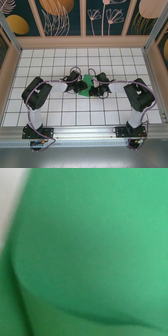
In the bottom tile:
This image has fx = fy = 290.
pixel (49,225) camera range - 8 centimetres.
measured depth of pixel (46,320) - 8 centimetres.
depth reading for pixel (3,194) - 7 centimetres.
measured depth of pixel (86,195) - 8 centimetres.
Euclidean pixel (86,195)–pixel (46,320) - 4 centimetres.
